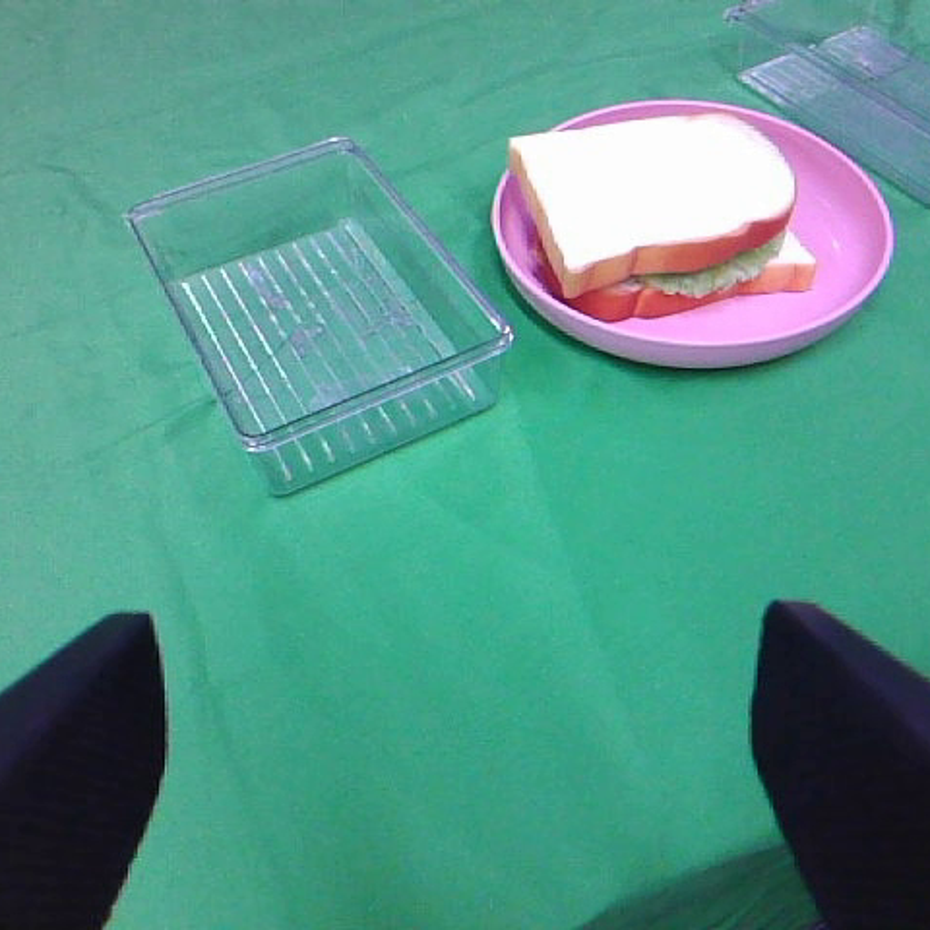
gripper tip distance to the white bread slice at pixel <650, 194> - 41cm
